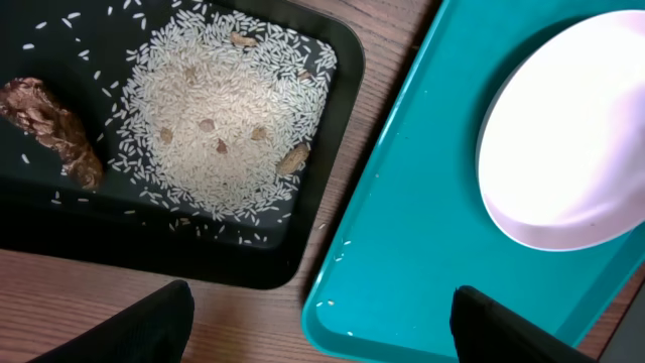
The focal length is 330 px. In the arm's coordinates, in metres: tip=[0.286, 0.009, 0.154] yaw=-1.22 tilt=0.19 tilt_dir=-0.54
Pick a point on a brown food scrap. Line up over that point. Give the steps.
Brown food scrap: pixel (32, 109)
Spot straight below the gripper: (291, 158)
Gap right in the picture ≈ -0.151 m
Gap up in the picture ≈ 0.038 m
Picture right, in the arm's axes = (cos(yaw), sin(yaw)) = (cos(-1.22), sin(-1.22)) = (0.344, -0.939)
Picture up, in the arm's axes = (-sin(yaw), cos(yaw)) = (0.939, 0.344)
Move = gap right × picture right + gap up × picture up = -0.151 × (0.344, -0.939) + 0.038 × (0.939, 0.344) = (-0.016, 0.155) m
Goal = tip + move = (0.286, 0.009) + (-0.016, 0.155) = (0.270, 0.164) m
Length of the move = √((-0.016)² + 0.155²) = 0.156 m
Lined up before moving (within 0.02 m)? 0.156 ≥ 0.02, so no
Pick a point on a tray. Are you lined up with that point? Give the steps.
Tray: pixel (419, 245)
Spot straight below the gripper: (291, 158)
Gap right in the picture ≈ 0.111 m
Gap up in the picture ≈ -0.084 m
Picture right, in the arm's axes = (cos(yaw), sin(yaw)) = (cos(-1.22), sin(-1.22)) = (0.344, -0.939)
Picture up, in the arm's axes = (-sin(yaw), cos(yaw)) = (0.939, 0.344)
Move = gap right × picture right + gap up × picture up = 0.111 × (0.344, -0.939) + (-0.084) × (0.939, 0.344) = (-0.041, -0.133) m
Goal = tip + move = (0.286, 0.009) + (-0.041, -0.133) = (0.245, -0.124) m
Length of the move = √((-0.041)² + (-0.133)²) = 0.139 m
Lined up (within 0.02 m)? 0.139 ≥ 0.02, so no
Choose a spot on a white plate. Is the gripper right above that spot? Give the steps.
White plate: pixel (560, 157)
Spot straight below the gripper: (291, 158)
Gap right in the picture ≈ 0.225 m
Gap up in the picture ≈ -0.006 m
Picture right, in the arm's axes = (cos(yaw), sin(yaw)) = (cos(-1.22), sin(-1.22)) = (0.344, -0.939)
Picture up, in the arm's axes = (-sin(yaw), cos(yaw)) = (0.939, 0.344)
Move = gap right × picture right + gap up × picture up = 0.225 × (0.344, -0.939) + (-0.006) × (0.939, 0.344) = (0.072, -0.213) m
Goal = tip + move = (0.286, 0.009) + (0.072, -0.213) = (0.358, -0.204) m
Length of the move = √(0.072² + (-0.213)²) = 0.225 m
Lined up (within 0.02 m)? 0.225 ≥ 0.02, so no
